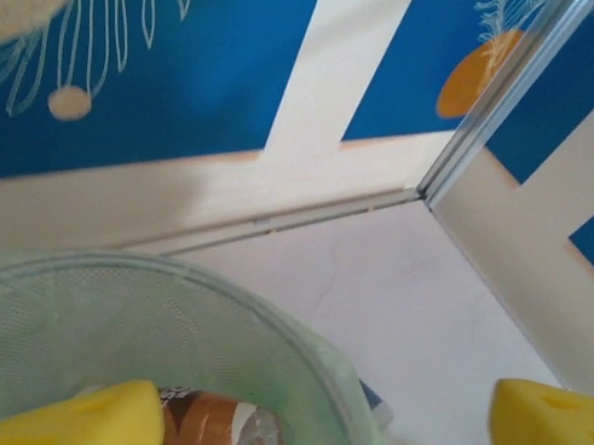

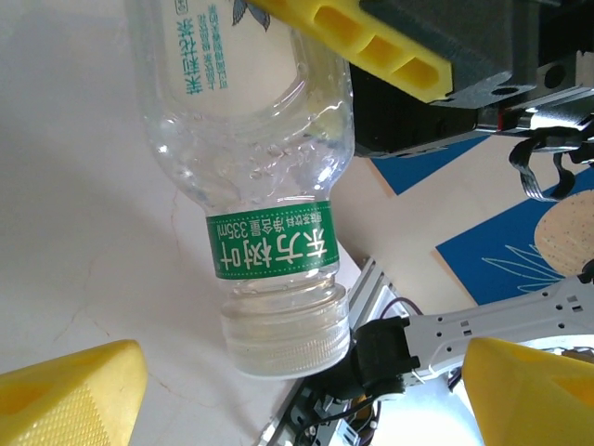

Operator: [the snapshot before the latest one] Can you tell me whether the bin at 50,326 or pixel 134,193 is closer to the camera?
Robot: The bin at 50,326
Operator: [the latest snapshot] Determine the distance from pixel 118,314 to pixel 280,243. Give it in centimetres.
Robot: 32.9 centimeters
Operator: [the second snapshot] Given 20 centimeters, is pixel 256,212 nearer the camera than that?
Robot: Yes
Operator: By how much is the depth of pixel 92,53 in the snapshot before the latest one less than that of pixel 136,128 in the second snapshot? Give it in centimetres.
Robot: 9.3 centimeters
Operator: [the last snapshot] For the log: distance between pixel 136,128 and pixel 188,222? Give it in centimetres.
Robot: 15.4 centimeters
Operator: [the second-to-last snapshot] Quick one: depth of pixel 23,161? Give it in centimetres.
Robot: 46.3 centimeters
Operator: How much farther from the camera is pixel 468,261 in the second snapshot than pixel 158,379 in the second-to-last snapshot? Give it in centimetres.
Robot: 34.1 centimeters
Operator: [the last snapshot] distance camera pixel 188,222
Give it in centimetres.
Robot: 48.3 centimeters
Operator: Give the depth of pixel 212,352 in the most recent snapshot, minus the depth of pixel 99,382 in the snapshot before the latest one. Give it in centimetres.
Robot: 6.1 centimeters
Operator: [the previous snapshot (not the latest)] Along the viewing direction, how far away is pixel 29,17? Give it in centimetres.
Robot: 36.6 centimeters
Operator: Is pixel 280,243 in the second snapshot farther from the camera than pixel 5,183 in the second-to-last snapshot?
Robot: No
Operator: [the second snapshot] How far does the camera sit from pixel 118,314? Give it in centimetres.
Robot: 36.4 centimeters
